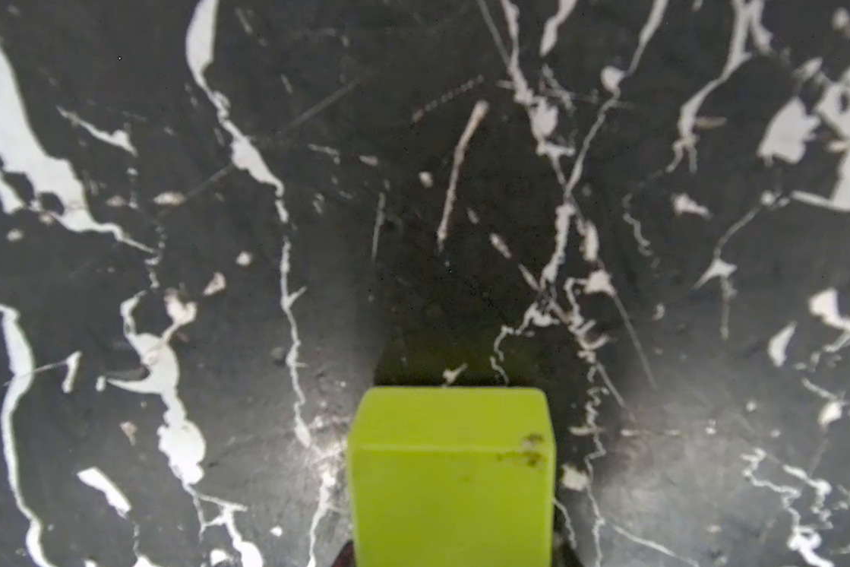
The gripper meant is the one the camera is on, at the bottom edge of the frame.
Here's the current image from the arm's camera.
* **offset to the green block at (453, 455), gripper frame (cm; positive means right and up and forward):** -0.1, +3.7, -1.1
